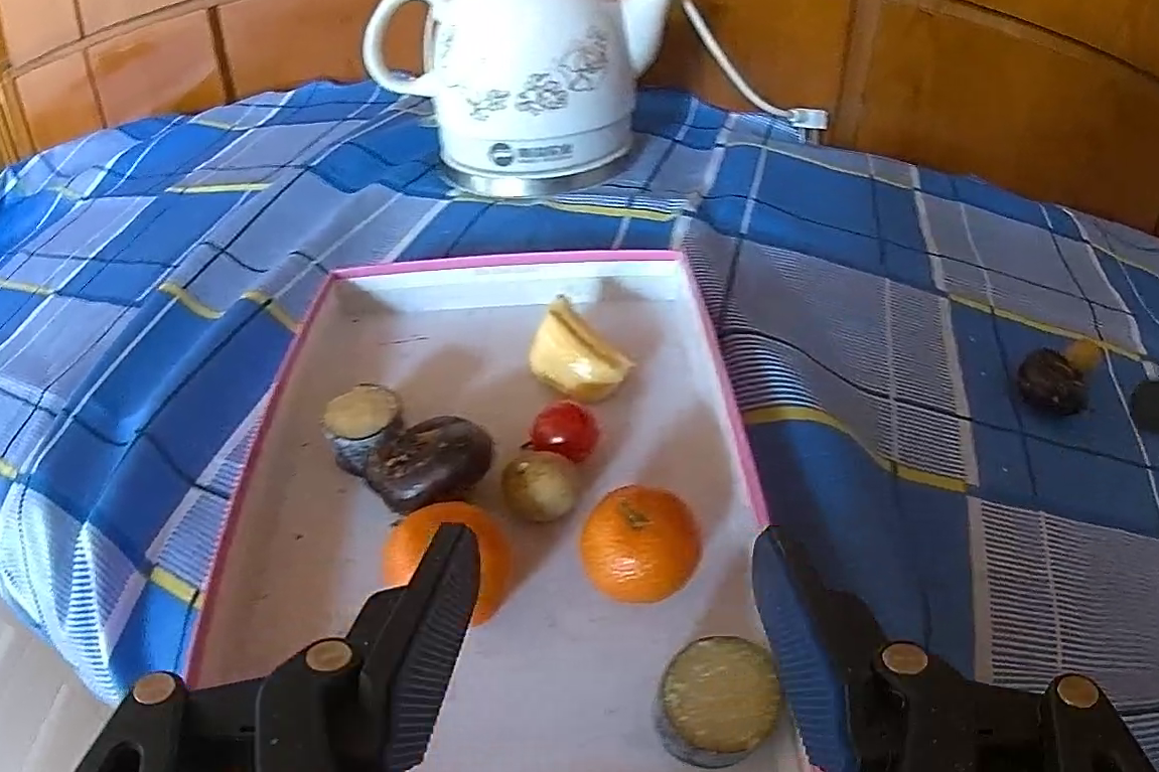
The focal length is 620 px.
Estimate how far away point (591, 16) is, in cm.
36.5
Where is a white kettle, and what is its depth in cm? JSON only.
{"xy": [534, 74], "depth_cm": 36.6}
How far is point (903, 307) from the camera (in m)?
0.340
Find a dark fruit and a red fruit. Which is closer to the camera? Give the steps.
Dark fruit: pixel (428, 462), depth: about 20.7 cm
Red fruit: pixel (566, 432), depth: about 23.5 cm
Compare the depths: 20.7 < 23.5
Answer: dark fruit
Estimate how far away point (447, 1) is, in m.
0.371
